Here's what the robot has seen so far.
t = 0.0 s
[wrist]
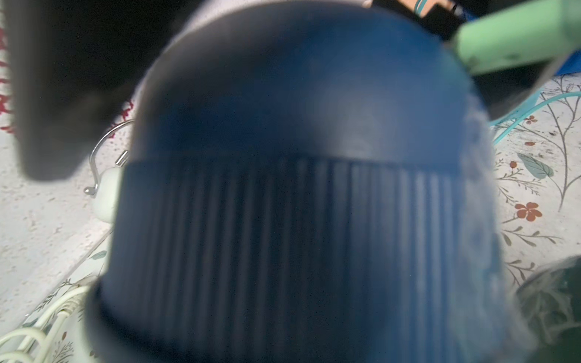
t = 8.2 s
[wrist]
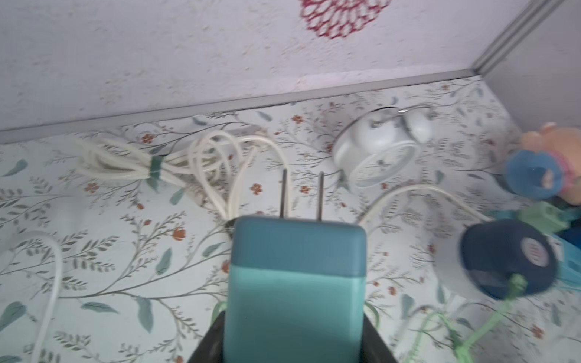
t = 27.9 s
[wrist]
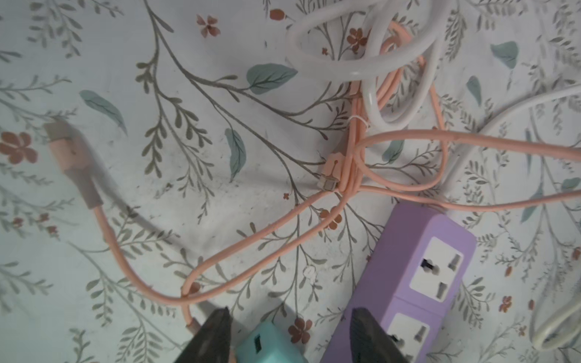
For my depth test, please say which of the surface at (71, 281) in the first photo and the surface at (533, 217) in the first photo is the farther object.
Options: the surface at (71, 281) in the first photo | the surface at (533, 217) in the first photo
the surface at (71, 281) in the first photo
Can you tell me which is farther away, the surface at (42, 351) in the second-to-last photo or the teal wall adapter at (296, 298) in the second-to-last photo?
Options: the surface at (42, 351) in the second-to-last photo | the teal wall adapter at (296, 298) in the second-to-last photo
the surface at (42, 351) in the second-to-last photo
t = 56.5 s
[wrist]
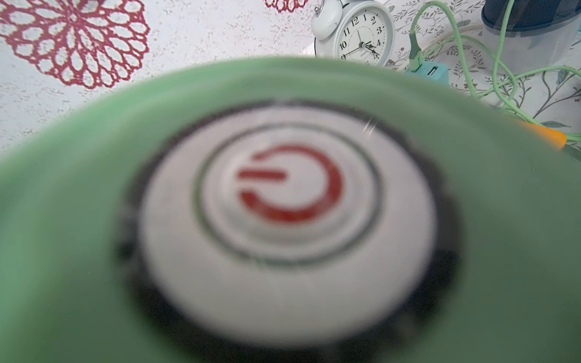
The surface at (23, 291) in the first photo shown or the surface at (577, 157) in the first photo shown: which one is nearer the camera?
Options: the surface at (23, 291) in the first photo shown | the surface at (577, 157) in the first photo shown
the surface at (577, 157) in the first photo shown
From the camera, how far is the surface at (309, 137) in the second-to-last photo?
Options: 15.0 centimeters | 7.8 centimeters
15.0 centimeters
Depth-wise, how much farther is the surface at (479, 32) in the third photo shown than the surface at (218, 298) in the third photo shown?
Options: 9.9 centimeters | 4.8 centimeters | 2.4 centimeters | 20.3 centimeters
2.4 centimeters
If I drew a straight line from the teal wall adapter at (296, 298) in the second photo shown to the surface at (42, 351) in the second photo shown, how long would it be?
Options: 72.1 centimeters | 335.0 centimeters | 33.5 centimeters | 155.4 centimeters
33.5 centimeters
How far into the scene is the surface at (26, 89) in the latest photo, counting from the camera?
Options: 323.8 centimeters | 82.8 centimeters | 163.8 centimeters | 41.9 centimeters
41.9 centimeters
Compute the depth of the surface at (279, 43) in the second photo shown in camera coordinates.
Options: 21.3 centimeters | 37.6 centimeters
37.6 centimeters
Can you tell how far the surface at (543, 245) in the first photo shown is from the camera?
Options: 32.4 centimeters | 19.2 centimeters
19.2 centimeters
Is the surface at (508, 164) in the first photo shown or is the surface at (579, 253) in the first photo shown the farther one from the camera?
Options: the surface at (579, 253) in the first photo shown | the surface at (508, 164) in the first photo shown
the surface at (508, 164) in the first photo shown
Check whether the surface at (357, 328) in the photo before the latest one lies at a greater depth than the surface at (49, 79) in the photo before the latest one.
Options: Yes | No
No
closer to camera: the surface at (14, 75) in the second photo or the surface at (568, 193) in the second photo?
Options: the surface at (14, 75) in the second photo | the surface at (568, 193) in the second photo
the surface at (14, 75) in the second photo
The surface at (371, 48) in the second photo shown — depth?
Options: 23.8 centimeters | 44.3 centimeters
44.3 centimeters
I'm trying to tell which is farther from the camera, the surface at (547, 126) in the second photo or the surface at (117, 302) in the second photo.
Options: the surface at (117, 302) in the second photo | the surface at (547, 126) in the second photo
the surface at (547, 126) in the second photo
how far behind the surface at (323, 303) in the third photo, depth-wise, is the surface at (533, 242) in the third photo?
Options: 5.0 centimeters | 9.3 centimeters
5.0 centimeters
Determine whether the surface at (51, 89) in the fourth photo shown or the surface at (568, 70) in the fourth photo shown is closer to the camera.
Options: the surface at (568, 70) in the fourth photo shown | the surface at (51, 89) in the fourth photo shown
the surface at (568, 70) in the fourth photo shown
